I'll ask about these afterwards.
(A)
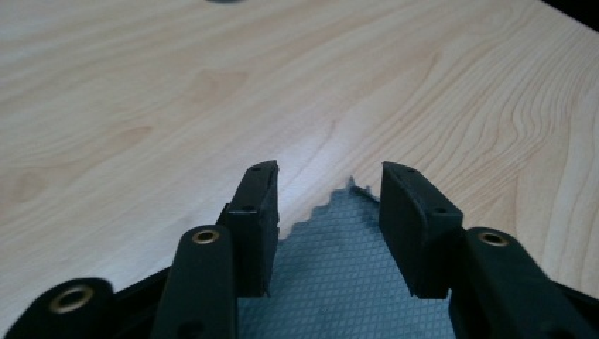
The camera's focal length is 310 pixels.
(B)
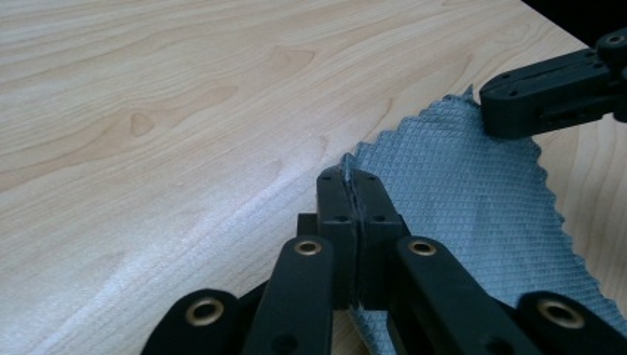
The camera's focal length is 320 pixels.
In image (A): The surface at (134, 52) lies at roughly 19.1 cm from the camera.
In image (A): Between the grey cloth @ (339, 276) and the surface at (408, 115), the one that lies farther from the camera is the surface at (408, 115).
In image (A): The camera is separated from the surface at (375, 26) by 23.9 cm.
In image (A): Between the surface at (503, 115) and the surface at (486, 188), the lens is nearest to the surface at (486, 188).
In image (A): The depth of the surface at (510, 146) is 19.3 cm.
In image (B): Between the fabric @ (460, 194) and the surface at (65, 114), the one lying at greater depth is the surface at (65, 114).
